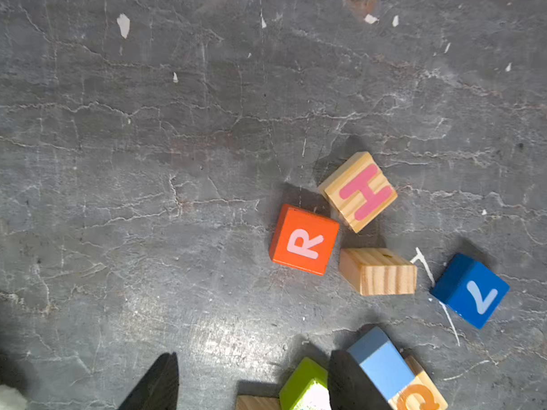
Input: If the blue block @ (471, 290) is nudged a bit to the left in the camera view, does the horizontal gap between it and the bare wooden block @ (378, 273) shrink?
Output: Yes.
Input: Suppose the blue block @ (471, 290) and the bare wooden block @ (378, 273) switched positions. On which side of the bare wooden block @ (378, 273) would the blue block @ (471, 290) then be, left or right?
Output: Left.
